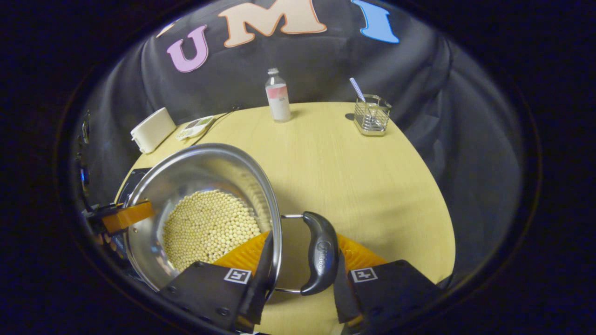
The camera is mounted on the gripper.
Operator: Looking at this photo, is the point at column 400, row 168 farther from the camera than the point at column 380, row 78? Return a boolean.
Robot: False
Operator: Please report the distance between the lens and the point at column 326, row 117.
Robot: Looks like 444 millimeters.
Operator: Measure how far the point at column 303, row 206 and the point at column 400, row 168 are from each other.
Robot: Best guess: 230 millimeters.
